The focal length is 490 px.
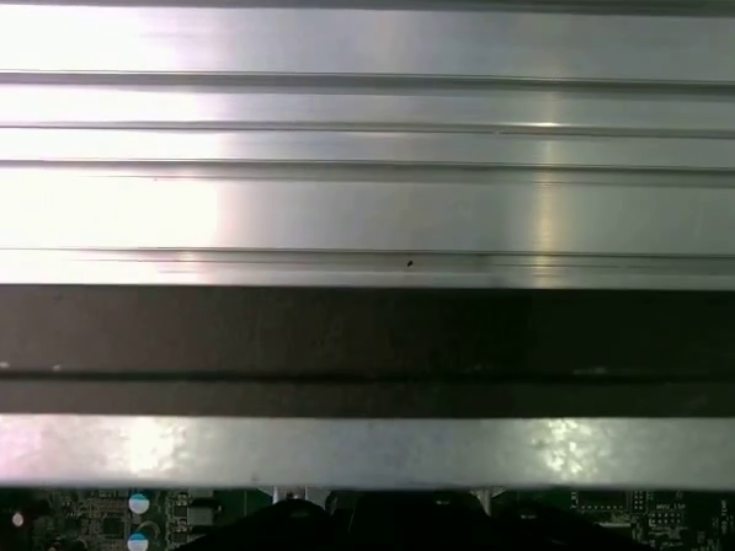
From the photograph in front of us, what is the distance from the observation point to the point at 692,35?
8.19 inches

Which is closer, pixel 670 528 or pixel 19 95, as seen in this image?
pixel 670 528

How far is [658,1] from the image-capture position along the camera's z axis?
209mm

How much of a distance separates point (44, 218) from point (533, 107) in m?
0.21

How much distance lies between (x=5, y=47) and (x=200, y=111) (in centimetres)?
8.8

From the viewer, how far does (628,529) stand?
7.57 inches

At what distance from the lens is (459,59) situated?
0.691 ft

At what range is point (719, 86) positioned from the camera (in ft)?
0.68

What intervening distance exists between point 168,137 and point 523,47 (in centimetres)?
16.0

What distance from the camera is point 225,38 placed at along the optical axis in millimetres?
211

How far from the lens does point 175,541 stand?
19.0 cm

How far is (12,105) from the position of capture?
0.695 ft

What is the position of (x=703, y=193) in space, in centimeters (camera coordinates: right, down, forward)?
(14.1, -3.4, 20.2)

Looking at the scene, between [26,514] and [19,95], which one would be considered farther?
[19,95]

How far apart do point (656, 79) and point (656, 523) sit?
185mm

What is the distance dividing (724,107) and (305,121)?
0.18m

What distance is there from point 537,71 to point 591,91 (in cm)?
2.5

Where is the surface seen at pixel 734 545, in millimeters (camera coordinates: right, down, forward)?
(147, 108, 191)

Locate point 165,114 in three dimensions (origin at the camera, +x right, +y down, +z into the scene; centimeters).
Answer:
(-8.8, -7.0, 21.3)

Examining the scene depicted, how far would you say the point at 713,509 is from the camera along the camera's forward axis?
19.2 cm

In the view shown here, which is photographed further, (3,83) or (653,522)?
(3,83)
